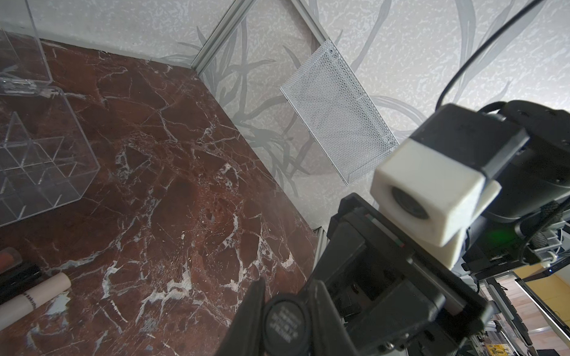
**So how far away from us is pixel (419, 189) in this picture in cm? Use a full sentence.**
Along the camera's viewing axis, pixel (419, 189) is 7.5 centimeters out.

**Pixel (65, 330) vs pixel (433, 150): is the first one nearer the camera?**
nope

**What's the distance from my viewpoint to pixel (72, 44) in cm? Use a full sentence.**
The camera is separated from pixel (72, 44) by 40.4 centimeters.

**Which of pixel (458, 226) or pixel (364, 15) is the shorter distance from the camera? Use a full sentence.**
When pixel (458, 226) and pixel (364, 15) are compared by distance to the camera, the closer is pixel (458, 226).

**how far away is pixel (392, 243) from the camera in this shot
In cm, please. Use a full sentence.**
Measured from the camera, pixel (392, 243) is 13.3 centimeters away.

